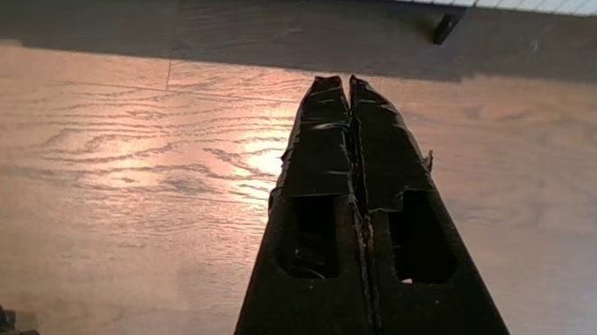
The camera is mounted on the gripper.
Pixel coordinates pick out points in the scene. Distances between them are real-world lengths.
Question: how far apart pixel column 66, row 221 and pixel column 487, row 79
Tell me briefly.
Answer: Around 543 millimetres.

Question: What's the range from the camera to pixel column 118, row 167? Answer in a sentence.
Answer: It's 696 millimetres away.

Question: What's the straight distance from pixel column 488, row 248 over to pixel column 162, row 169? Answer in a sentence.
Answer: It's about 398 millimetres.

Question: Next, the distance between pixel column 118, row 167 and pixel column 552, row 54. Tell me briefly.
Answer: Just about 563 millimetres.

Question: Could you estimate how far pixel column 552, row 54 is from the camera? Tell me briefly.
Answer: About 736 millimetres.

Question: Is distance camera to pixel column 66, row 221 smaller than 530 millimetres?
Answer: No.

Question: How far does pixel column 488, row 248 lie from the point of view of this shot? Answer in a sentence.
Answer: Its depth is about 692 millimetres.

Question: Estimate the camera's range to pixel column 162, row 169. Answer in a sentence.
Answer: It's 698 millimetres away.

